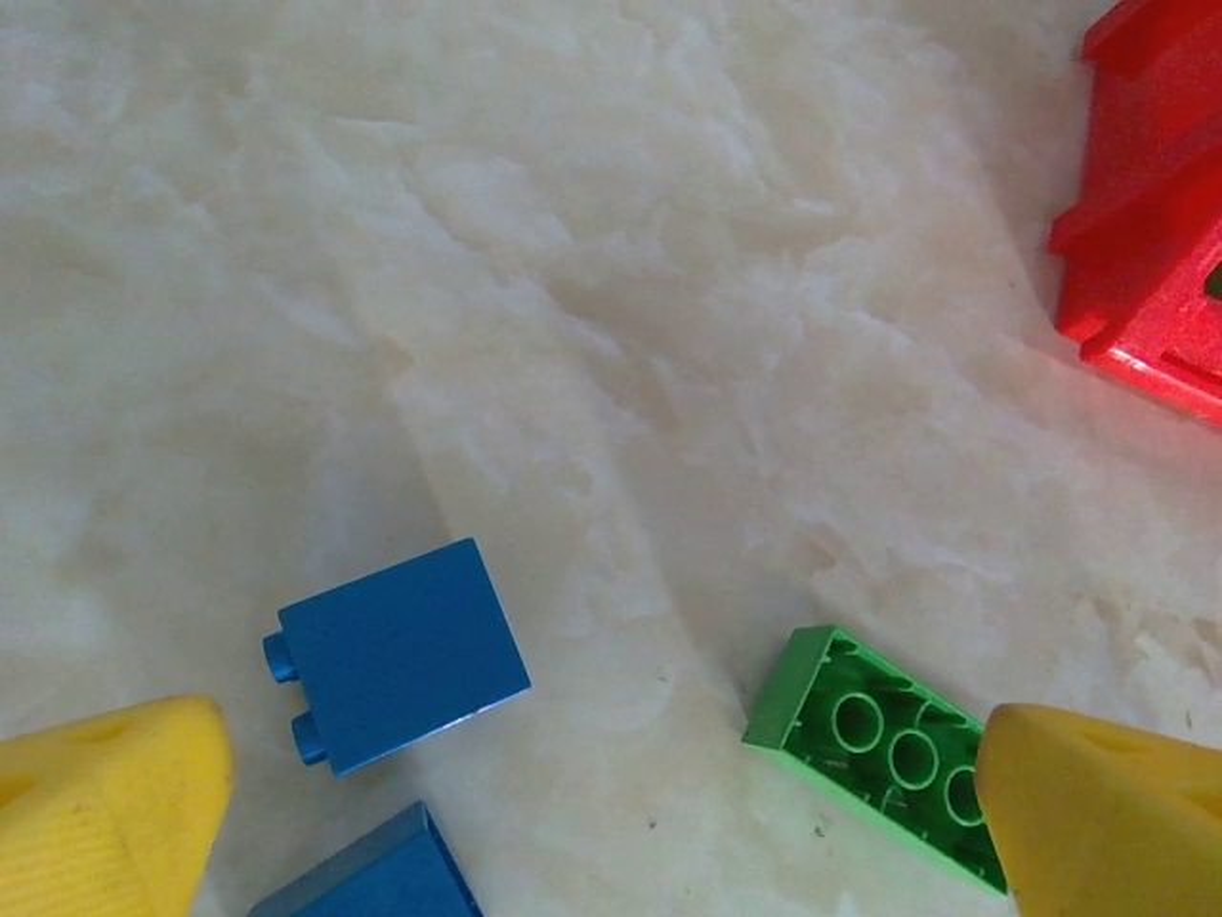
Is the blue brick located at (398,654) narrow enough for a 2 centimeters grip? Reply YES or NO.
NO
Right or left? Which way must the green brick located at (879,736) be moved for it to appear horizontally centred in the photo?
left
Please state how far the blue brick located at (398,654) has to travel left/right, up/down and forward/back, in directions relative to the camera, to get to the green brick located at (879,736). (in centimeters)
right 10.0 centimeters, down 2.6 centimeters, forward 2.9 centimeters
